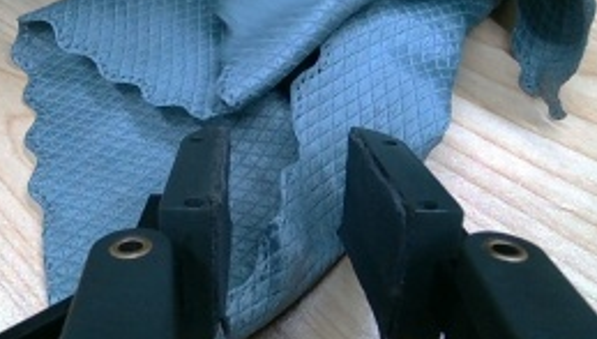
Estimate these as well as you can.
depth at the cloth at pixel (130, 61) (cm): 11.3
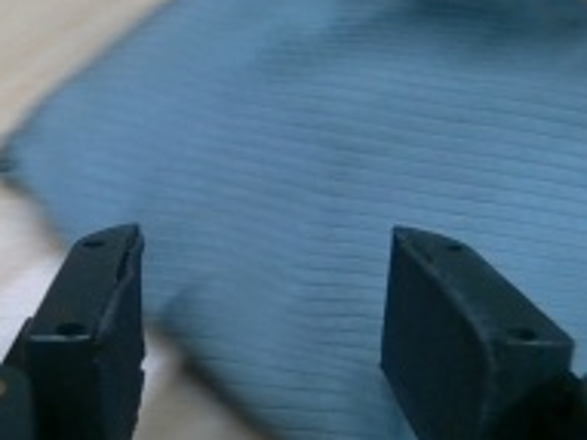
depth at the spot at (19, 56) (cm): 15.0
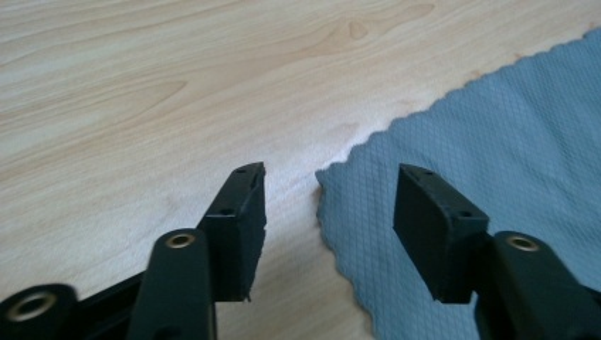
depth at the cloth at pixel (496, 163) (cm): 15.1
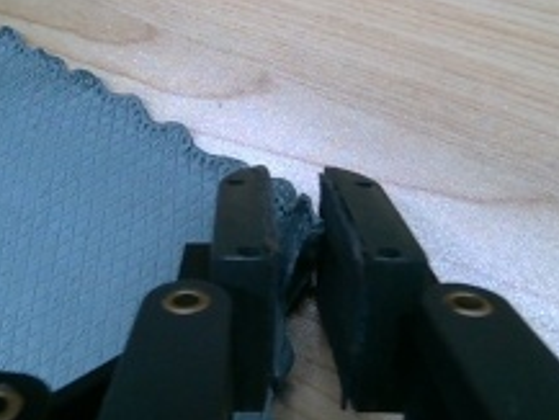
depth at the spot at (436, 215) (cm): 11.6
